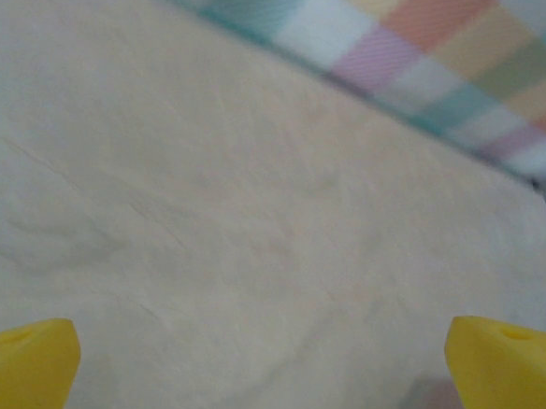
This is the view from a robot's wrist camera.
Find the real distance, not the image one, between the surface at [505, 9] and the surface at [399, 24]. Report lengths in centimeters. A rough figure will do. 11 cm.
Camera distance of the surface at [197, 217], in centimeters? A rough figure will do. 29 cm.
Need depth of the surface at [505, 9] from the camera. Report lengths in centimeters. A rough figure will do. 41 cm.
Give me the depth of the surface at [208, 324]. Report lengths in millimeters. 266 mm.
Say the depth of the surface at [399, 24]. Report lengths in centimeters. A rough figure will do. 42 cm.
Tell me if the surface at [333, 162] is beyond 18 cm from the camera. Yes.
